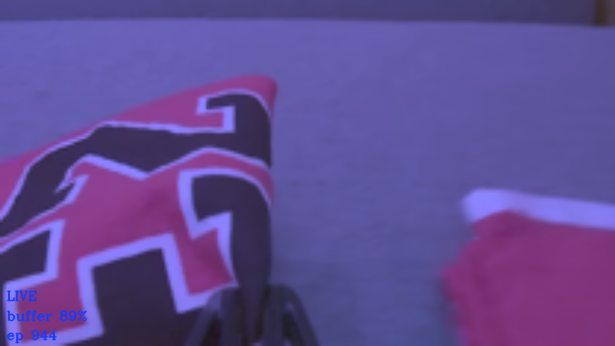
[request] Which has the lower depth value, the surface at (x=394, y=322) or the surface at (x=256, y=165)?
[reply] The surface at (x=256, y=165).
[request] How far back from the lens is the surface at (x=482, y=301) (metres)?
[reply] 0.159 m.
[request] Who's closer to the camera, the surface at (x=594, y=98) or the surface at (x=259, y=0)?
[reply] The surface at (x=594, y=98).
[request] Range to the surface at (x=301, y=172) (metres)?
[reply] 0.218 m.
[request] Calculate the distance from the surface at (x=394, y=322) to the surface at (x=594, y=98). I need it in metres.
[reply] 0.152 m.
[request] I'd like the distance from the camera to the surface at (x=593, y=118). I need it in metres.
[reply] 0.255 m.
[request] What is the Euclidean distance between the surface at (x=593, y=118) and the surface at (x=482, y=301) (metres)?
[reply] 0.131 m.
